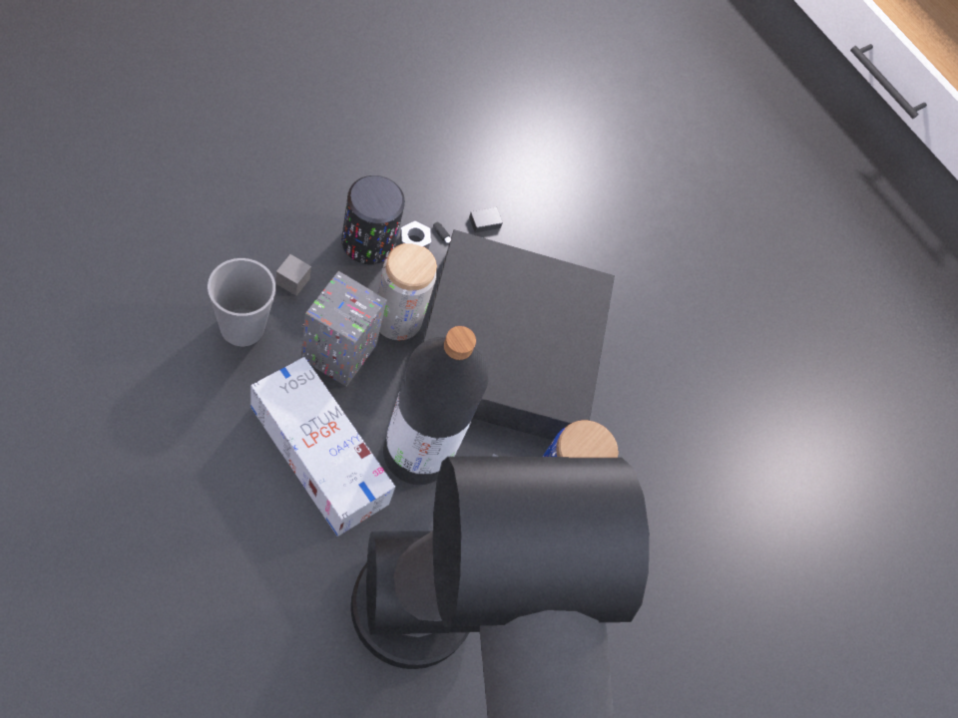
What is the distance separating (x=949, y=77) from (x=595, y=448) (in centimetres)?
91.7

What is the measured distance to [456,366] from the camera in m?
1.077

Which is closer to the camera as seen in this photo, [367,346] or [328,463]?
[328,463]

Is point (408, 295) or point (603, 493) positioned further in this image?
point (408, 295)

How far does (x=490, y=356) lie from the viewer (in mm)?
1342

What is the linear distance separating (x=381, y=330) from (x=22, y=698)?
0.594 m

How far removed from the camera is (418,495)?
1309 mm

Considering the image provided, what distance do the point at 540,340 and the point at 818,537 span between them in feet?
1.470

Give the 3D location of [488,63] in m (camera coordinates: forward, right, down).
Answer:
(1.641, 0.015, -0.458)

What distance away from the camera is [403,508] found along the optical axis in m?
1.297

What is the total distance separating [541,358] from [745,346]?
33.1 centimetres

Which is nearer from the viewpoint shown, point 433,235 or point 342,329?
point 342,329

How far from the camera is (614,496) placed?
664 millimetres

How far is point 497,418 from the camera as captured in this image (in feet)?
4.437

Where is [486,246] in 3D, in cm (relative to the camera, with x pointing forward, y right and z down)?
(141.5, 1.0, -15.0)

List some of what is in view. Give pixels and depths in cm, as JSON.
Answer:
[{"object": "can", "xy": [372, 219], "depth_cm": 134.4}]

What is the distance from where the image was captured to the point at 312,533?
1.262 meters

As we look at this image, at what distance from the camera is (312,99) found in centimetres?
154.6
